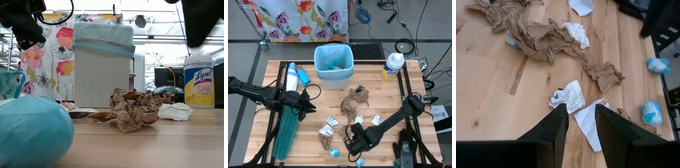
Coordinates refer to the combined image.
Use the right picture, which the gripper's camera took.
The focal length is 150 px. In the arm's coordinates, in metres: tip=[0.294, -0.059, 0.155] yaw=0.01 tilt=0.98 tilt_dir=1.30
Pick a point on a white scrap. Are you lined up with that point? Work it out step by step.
White scrap: at (569, 95)
Going straight down, the gripper lands at: (536, 149)
Offset right in the picture ≈ 0.047 m
Offset up in the picture ≈ 0.096 m
Picture right, in the arm's axes = (cos(yaw), sin(yaw)) = (cos(0.01), sin(0.01)) = (1.000, 0.010)
Picture up, in the arm's axes = (-sin(yaw), cos(yaw)) = (-0.010, 1.000)
Move = offset right × picture right + offset up × picture up = 0.047 × (1.000, 0.010) + 0.096 × (-0.010, 1.000) = (0.046, 0.096) m
Target = tip + move = (0.294, -0.059) + (0.046, 0.096) = (0.340, 0.037) m
Distance to move = √(0.046² + 0.096²) = 0.106 m
Lined up (within 0.02 m)? 0.106 ≥ 0.02, so no
